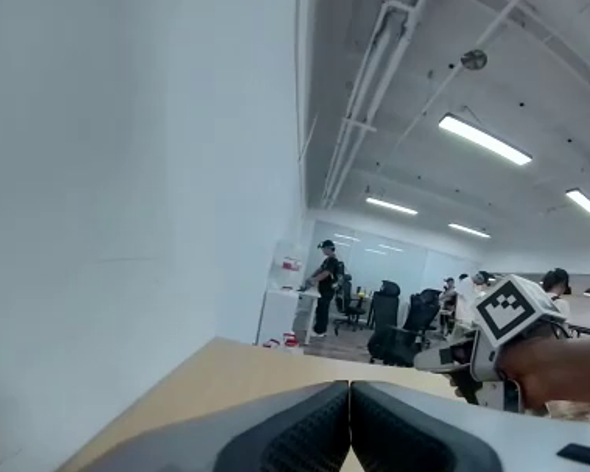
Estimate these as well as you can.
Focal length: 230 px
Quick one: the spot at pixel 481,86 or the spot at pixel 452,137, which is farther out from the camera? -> The spot at pixel 452,137.
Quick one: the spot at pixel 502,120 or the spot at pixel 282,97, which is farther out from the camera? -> The spot at pixel 502,120.
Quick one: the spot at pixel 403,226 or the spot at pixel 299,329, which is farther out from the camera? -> The spot at pixel 403,226.
